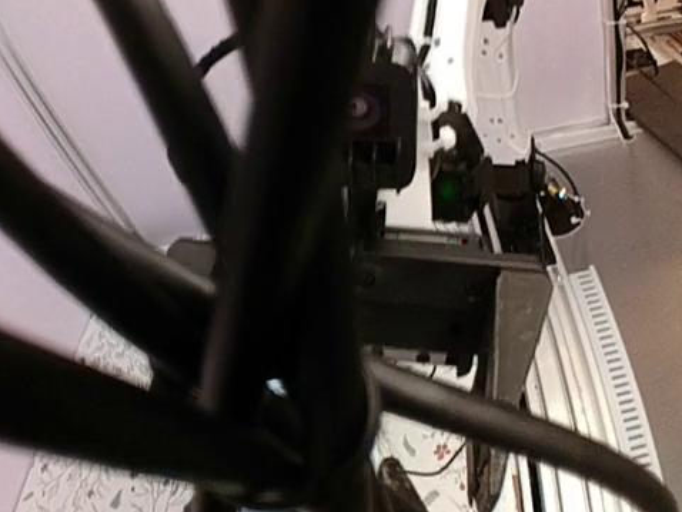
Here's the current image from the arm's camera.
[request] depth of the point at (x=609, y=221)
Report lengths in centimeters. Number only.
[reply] 63.8
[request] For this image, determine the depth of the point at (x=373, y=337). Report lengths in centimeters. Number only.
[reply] 18.2
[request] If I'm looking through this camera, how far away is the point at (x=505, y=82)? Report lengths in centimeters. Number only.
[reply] 47.4
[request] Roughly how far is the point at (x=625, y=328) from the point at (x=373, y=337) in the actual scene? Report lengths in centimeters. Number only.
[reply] 47.9
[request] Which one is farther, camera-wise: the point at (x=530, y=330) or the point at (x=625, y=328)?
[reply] point at (x=625, y=328)
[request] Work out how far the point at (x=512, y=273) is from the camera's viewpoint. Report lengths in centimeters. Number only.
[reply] 16.0
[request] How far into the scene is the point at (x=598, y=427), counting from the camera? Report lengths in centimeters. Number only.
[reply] 45.4
